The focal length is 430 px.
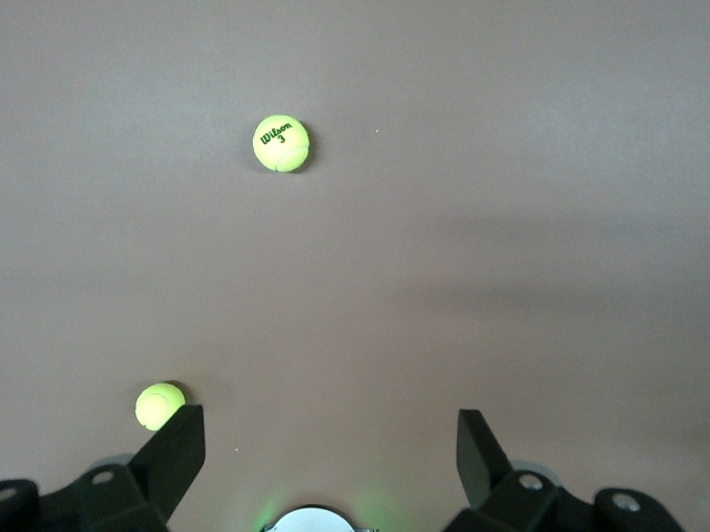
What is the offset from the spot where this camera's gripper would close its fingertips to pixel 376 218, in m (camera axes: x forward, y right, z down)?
(0.429, 0.035, -0.134)

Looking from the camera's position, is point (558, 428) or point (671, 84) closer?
point (671, 84)

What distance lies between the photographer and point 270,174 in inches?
22.94

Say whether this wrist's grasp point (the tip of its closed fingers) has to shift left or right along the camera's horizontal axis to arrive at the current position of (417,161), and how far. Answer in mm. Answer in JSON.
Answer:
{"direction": "right", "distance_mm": 89}

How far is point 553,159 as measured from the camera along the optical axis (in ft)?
1.86

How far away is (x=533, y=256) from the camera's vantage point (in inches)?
23.61

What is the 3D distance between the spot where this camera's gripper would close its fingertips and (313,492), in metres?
0.62

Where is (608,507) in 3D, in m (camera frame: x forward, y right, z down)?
(0.095, 0.056, 0.053)

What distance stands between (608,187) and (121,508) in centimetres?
64.2

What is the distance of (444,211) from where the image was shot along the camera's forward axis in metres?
0.59

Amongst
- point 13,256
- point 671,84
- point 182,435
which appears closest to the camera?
point 182,435

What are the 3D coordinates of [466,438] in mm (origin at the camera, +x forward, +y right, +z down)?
(139, 35, 55)

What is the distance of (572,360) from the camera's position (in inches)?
25.02

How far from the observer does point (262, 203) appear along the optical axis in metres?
0.59

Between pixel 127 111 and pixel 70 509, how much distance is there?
23.27 inches

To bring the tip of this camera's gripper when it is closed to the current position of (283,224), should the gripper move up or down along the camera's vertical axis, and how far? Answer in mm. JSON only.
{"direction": "up", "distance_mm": 127}

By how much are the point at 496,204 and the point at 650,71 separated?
9.77 inches

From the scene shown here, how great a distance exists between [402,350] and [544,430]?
10.23 inches

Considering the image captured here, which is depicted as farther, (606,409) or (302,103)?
(606,409)

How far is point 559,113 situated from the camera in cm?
55.5

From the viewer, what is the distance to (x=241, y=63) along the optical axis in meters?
0.55

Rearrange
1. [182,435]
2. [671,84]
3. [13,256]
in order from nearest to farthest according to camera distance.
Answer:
[182,435]
[671,84]
[13,256]

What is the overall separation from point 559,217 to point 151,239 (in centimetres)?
57.1

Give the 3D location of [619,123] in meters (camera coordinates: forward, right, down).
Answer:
(0.556, 0.340, -0.192)

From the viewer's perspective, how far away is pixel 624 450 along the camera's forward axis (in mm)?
669

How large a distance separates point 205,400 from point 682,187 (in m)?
0.75

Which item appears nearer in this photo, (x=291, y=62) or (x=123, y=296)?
(x=291, y=62)
